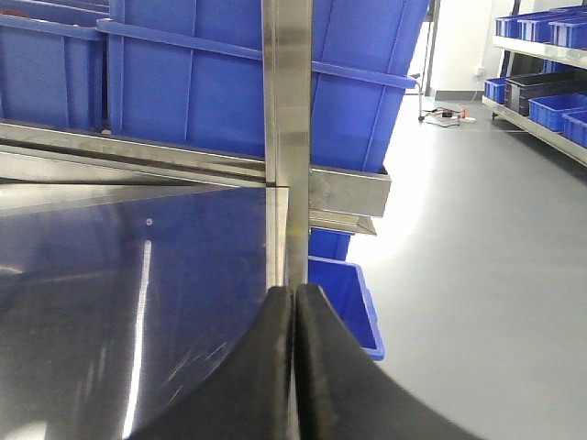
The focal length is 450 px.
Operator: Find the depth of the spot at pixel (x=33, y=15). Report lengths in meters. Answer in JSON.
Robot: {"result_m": 0.788}
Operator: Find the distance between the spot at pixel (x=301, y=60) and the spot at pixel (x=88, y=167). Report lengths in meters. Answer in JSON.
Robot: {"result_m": 0.351}
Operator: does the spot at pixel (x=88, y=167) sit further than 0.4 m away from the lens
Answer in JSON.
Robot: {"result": true}
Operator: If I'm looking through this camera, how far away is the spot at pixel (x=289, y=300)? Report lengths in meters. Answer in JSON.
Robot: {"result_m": 0.106}
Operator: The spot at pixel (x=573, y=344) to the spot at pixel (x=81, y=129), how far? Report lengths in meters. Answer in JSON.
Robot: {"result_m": 1.620}
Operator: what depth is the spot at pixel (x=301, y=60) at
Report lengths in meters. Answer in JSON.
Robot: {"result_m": 0.589}
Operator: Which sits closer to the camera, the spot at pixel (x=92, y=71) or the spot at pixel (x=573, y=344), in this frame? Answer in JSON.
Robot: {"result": "spot at pixel (x=92, y=71)"}
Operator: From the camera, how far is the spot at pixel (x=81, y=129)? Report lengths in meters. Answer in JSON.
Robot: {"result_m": 0.728}
